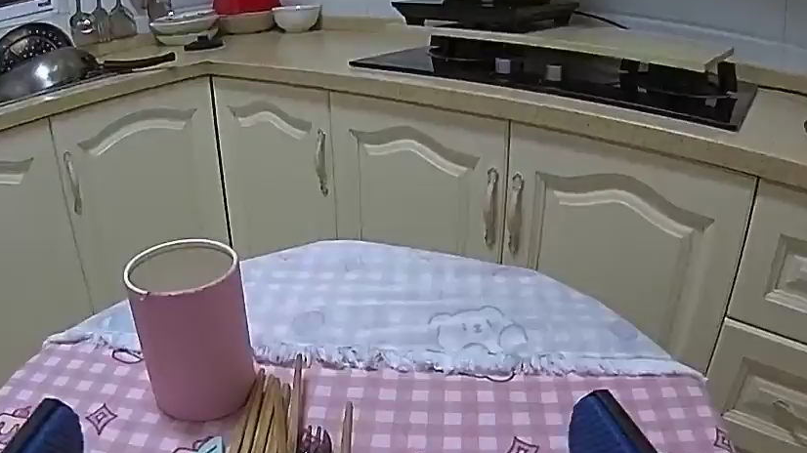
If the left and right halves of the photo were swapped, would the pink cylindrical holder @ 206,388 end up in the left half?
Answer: no
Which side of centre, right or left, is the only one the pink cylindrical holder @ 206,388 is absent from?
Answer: right
